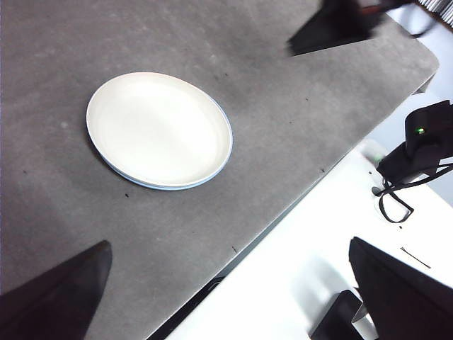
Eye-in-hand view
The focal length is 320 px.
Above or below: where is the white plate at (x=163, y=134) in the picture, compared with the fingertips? above
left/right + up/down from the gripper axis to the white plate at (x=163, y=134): 10.4cm left, then 4.8cm down
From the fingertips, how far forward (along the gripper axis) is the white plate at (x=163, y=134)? 36.7cm
